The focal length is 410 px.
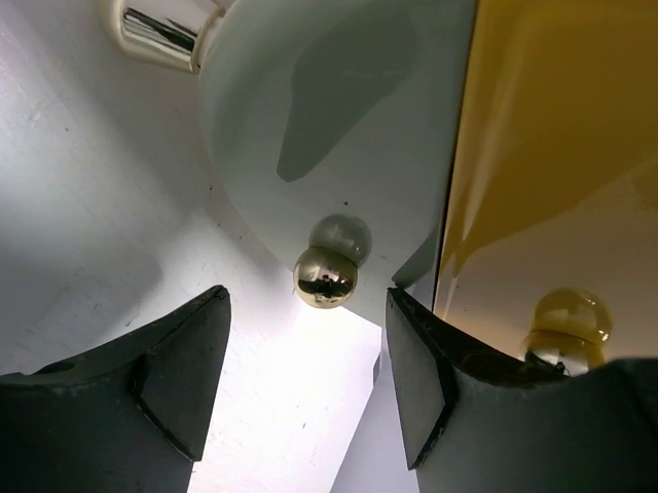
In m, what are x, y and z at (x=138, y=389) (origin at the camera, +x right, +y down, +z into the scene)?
(-0.035, 0.027, 0.077)

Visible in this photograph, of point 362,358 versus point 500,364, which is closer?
point 500,364

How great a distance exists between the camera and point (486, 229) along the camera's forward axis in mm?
102

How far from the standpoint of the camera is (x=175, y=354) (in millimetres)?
96

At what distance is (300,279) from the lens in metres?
0.141

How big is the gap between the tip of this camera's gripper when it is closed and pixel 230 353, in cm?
9.4

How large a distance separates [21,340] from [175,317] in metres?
0.044

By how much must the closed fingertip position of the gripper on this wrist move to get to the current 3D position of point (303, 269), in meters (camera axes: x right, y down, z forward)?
(-0.001, -0.010, -0.010)

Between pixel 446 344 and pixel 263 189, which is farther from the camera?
pixel 263 189

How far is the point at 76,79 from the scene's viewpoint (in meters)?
0.102

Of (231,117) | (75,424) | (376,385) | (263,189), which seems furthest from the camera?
(376,385)

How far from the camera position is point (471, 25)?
68mm

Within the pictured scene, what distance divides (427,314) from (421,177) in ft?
0.123

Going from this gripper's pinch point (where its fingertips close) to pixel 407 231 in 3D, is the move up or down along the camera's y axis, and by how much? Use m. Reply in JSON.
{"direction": "up", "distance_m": 0.022}

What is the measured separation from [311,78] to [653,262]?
8.8cm

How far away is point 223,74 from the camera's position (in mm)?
101

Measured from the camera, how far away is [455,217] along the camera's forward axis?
10.3cm

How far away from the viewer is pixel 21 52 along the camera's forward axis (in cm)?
9.0

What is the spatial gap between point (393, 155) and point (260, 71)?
0.122 ft

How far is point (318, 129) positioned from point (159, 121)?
60 millimetres

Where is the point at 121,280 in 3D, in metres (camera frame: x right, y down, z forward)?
(-0.068, 0.010, 0.136)

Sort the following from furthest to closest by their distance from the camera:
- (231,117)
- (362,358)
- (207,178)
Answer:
(362,358)
(207,178)
(231,117)

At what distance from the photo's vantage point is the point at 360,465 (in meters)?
0.781

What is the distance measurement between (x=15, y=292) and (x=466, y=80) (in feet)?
0.391

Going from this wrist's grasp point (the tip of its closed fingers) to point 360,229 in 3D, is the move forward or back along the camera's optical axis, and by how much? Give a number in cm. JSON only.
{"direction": "back", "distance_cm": 2.2}

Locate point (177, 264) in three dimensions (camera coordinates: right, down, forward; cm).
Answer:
(-5.7, 0.6, 16.0)

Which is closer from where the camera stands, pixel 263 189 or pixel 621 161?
pixel 621 161
